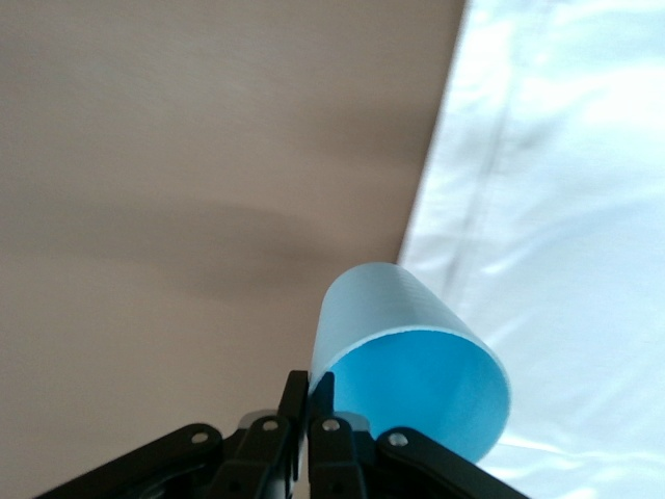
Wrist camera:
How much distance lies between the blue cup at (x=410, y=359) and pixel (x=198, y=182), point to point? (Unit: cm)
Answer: Around 18.4 cm.
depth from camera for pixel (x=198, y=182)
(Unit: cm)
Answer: Around 28.1 cm.
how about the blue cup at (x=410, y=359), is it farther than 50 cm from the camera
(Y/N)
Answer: N.
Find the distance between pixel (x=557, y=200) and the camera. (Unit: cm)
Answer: Around 28.3 cm.
